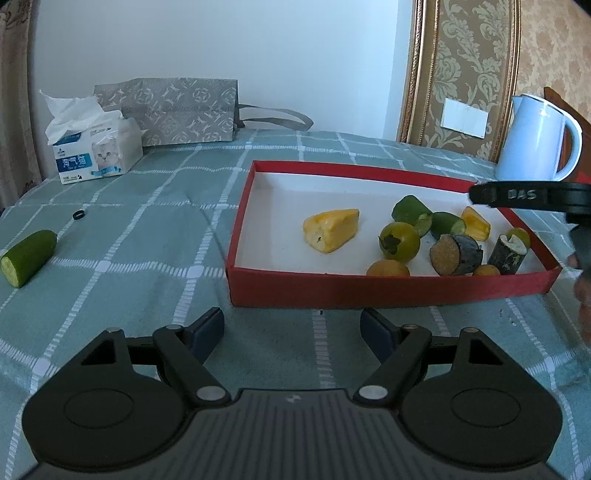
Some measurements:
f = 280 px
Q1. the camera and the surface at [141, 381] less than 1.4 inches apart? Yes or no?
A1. no

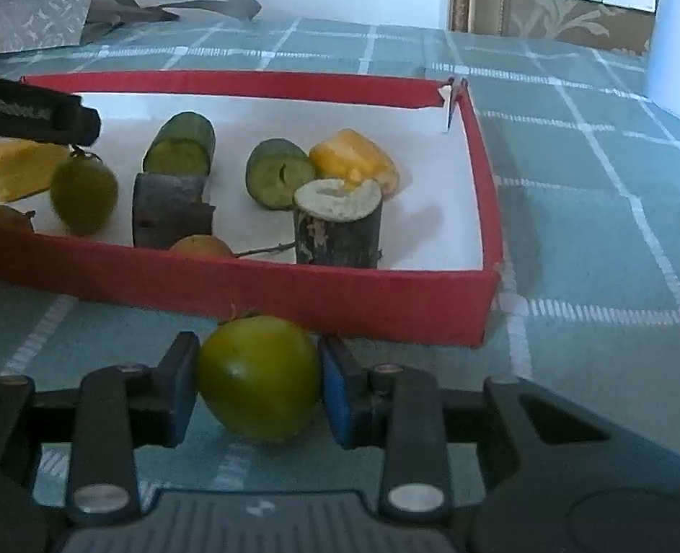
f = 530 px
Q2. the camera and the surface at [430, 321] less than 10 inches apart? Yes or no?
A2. yes

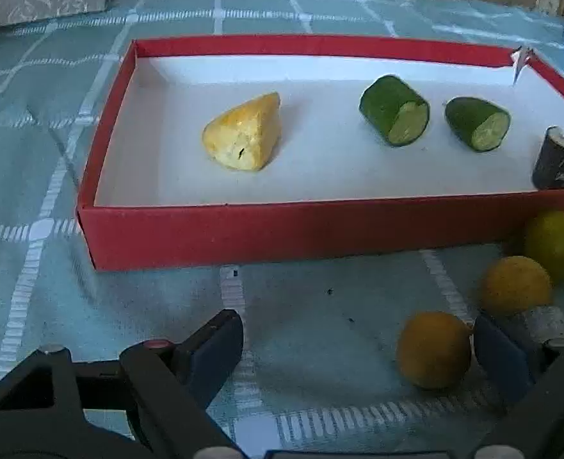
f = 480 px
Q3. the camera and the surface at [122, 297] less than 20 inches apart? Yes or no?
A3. yes

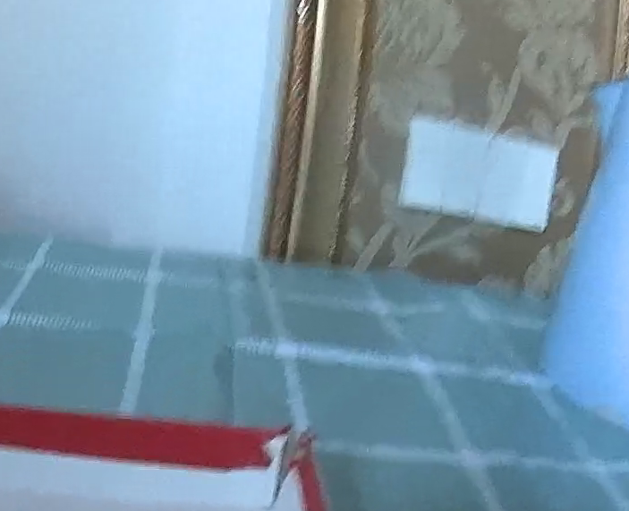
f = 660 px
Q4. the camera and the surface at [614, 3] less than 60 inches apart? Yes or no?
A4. yes

